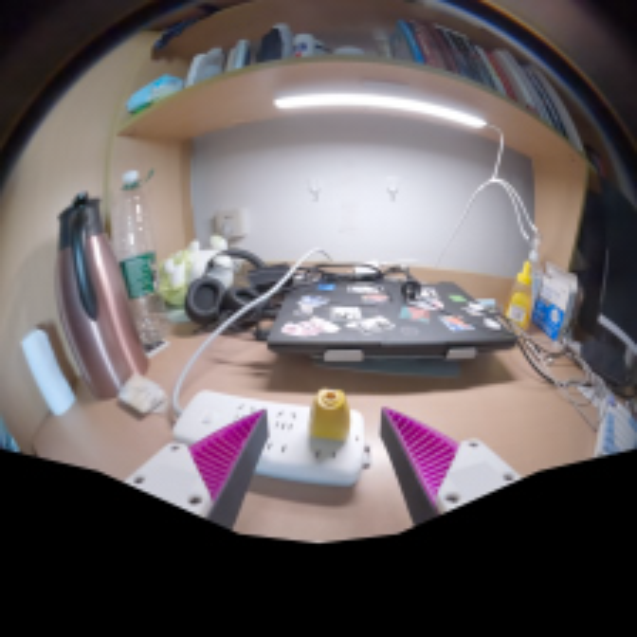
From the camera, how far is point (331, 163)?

Roughly 23.5 inches from the viewpoint.

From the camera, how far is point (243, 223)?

Roughly 26.7 inches from the viewpoint.

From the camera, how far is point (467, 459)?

Roughly 3.1 inches from the viewpoint.

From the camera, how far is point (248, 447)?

Roughly 4.4 inches from the viewpoint.

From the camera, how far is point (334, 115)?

Roughly 20.7 inches from the viewpoint.

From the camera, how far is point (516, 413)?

Roughly 8.7 inches from the viewpoint.

